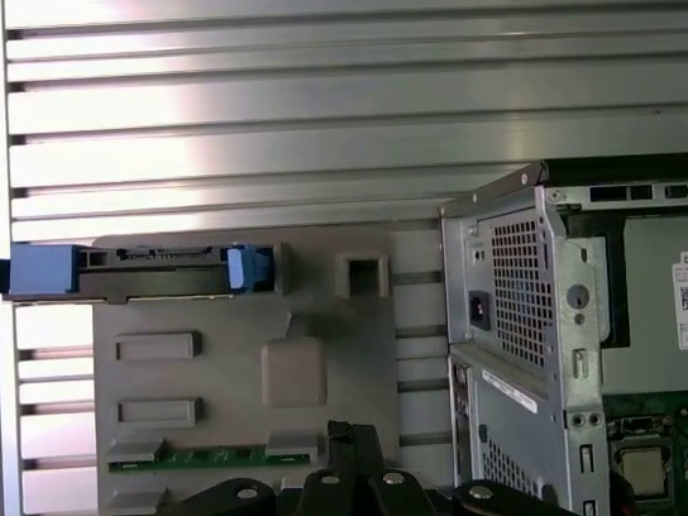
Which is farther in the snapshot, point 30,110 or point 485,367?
point 30,110

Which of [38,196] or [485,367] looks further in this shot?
[38,196]

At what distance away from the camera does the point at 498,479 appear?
0.281 metres

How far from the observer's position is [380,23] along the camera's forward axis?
1.233 ft

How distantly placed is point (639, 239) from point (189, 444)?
30.9 centimetres

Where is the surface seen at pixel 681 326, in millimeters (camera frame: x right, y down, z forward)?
(146, 30, 222)

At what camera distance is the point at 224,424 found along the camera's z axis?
0.358 metres

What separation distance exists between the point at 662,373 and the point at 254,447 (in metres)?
0.256

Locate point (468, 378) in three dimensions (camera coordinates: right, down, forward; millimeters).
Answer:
(77, 75, 316)

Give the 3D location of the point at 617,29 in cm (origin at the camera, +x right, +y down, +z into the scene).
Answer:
(21.2, -17.7, 38.9)

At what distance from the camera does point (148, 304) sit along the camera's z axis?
0.354 m

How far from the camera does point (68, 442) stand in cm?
35.7

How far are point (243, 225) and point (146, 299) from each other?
0.162 metres

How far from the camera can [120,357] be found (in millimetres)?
346

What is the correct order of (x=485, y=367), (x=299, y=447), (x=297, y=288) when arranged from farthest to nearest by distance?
(x=297, y=288), (x=299, y=447), (x=485, y=367)

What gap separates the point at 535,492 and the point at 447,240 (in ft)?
0.591

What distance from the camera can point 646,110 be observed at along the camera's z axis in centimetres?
39.0

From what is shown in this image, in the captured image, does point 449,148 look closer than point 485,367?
No

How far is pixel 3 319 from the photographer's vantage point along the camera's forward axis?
0.355 metres

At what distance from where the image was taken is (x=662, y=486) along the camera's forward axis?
0.362 meters

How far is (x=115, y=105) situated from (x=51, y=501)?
0.295 meters

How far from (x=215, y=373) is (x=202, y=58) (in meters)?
0.233

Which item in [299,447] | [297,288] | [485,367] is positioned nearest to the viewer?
[485,367]
